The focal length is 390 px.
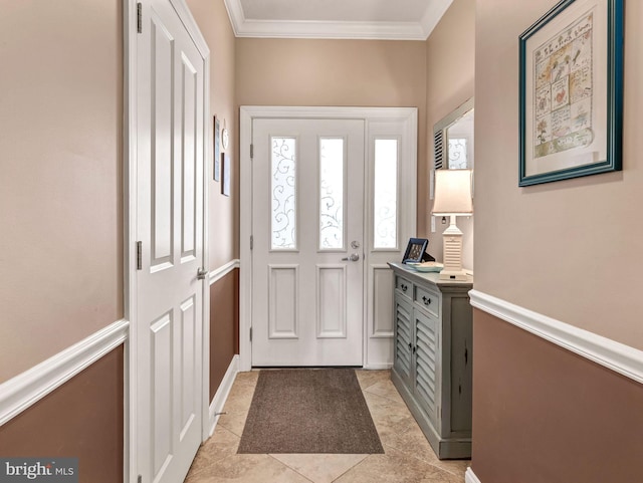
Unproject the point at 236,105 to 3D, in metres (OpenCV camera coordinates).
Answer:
(-0.68, -1.09, 3.12)

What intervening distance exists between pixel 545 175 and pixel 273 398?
2.19 m

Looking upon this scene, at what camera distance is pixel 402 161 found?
3.21 metres

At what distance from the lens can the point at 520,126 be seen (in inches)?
51.9

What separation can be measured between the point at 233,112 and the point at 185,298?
1799 mm

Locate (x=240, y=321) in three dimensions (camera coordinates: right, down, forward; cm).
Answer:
(-66, 65, 316)

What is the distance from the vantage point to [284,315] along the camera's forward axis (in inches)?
126

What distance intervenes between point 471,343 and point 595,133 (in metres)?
1.29

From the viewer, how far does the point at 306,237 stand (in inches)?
125

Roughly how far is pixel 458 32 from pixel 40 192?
261 centimetres

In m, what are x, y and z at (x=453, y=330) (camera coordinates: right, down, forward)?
(0.68, 0.46, 1.98)

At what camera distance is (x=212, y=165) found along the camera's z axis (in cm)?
233

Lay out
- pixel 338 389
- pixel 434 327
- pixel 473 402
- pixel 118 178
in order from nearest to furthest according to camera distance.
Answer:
pixel 118 178 < pixel 473 402 < pixel 434 327 < pixel 338 389

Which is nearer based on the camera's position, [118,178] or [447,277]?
[118,178]

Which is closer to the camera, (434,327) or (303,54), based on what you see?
(434,327)

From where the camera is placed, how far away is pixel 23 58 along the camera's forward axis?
744 mm

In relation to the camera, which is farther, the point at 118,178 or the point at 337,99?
the point at 337,99

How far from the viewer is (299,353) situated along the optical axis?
127 inches

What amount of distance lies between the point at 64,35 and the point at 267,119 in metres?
2.34

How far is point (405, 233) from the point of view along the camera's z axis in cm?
322

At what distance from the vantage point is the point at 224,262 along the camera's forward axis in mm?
2736

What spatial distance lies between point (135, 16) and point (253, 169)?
6.39 feet

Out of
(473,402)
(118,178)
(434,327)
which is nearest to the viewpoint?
(118,178)
